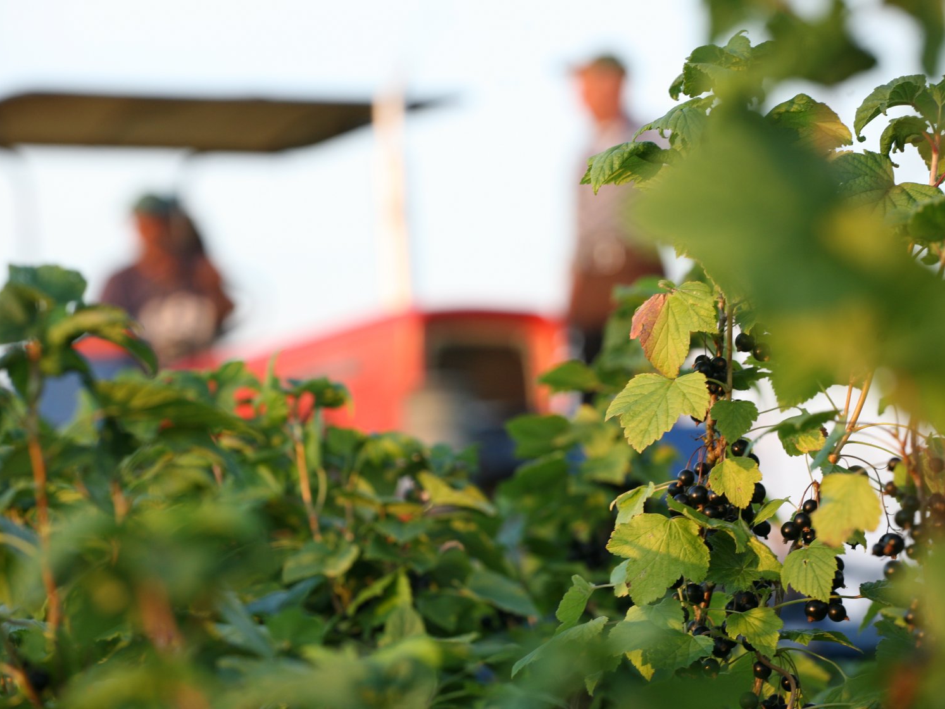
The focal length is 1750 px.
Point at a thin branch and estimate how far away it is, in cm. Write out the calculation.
Position in the image: (40, 489)
Edge pixels: (30, 342), (53, 635)
Apparent size = √((53 − 30)² + (635 − 342)²) = 294 px
True size ≈ 23.4 cm
Distance from the camera = focal length × true size ÷ apparent size = 1750 × 23.4 ÷ 294 = 139.3 cm
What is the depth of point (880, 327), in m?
1.050
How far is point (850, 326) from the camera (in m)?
1.026
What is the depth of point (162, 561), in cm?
120.8
